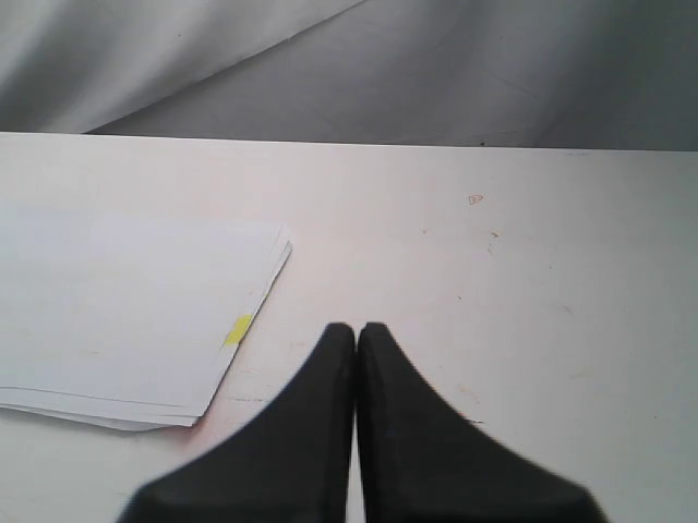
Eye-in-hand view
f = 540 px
Between the surface at (555, 425) and the surface at (225, 21), what's the distance (mm)?
773 mm
Between the surface at (606, 259) and the surface at (152, 464), what's the distance (mm)?
375 mm
Between the surface at (656, 201) and the surface at (507, 33), what's the distance (mm)?
410 mm
Which is at less depth: the surface at (656, 201) or the surface at (555, 425)?
the surface at (555, 425)
Between the surface at (152, 464) and the surface at (540, 27), what's closest to the camera?
the surface at (152, 464)
depth of the surface at (507, 33)
[mm]
830 mm
